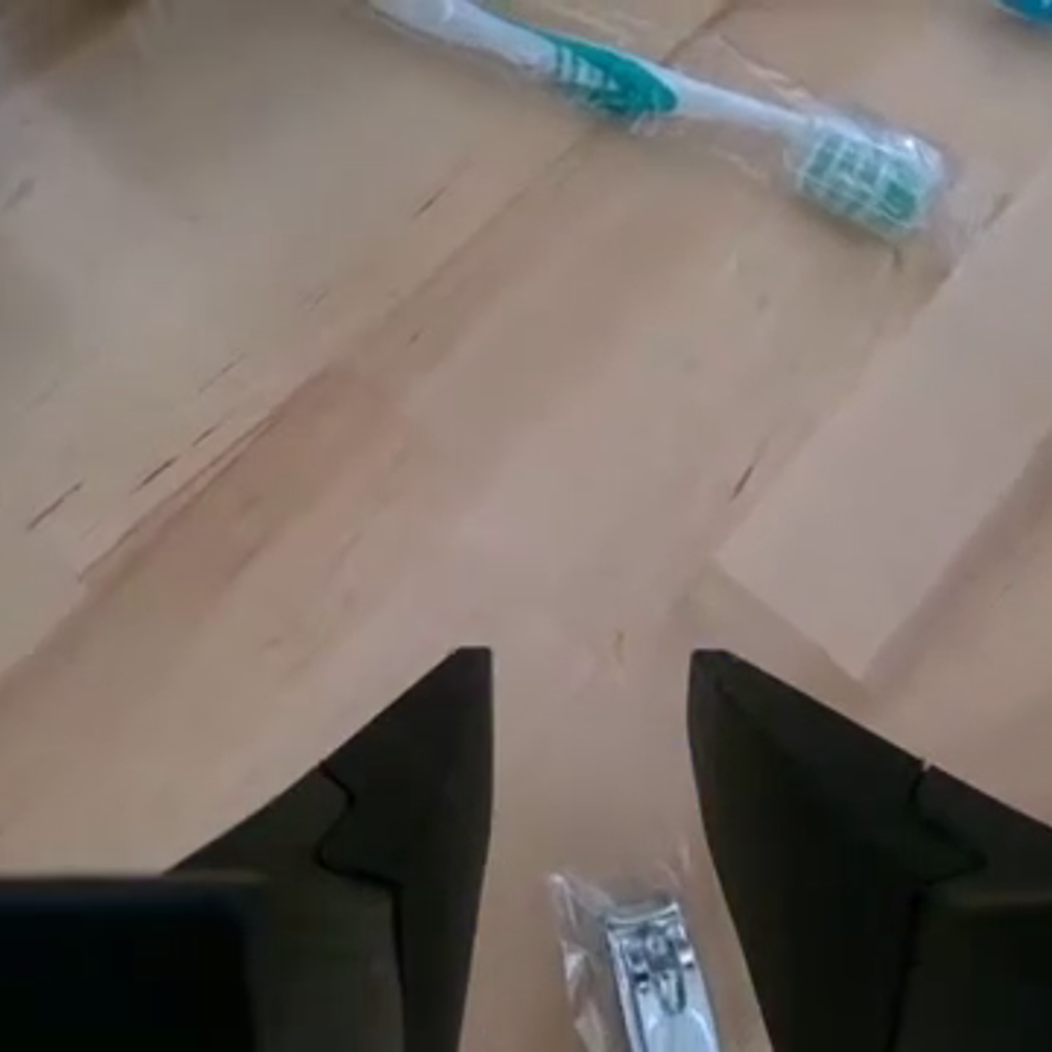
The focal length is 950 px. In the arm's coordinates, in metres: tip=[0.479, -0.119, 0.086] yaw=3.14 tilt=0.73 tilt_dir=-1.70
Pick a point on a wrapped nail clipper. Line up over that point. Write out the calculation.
Wrapped nail clipper: pixel (647, 959)
Going straight down, the gripper lands at: (515, 787)
Gap right in the image ~ 0.023 m
Gap up in the image ~ -0.032 m
Image right, in the arm's axes = (cos(yaw), sin(yaw)) = (cos(3.14), sin(3.14)) = (-1.000, 0.002)
Image up, in the arm's axes = (-sin(yaw), cos(yaw)) = (-0.002, -1.000)
Move = gap right * image right + gap up * image up = 0.023 * (-1.000, 0.002) + (-0.032) * (-0.002, -1.000) = (-0.023, 0.032) m
Goal = tip + move = (0.479, -0.119) + (-0.023, 0.032) = (0.456, -0.087) m
Length of the move = sqrt((-0.023)**2 + 0.032**2) = 0.039 m
Lined up to begin with (within 0.02 m)? 0.039 >= 0.02, so no
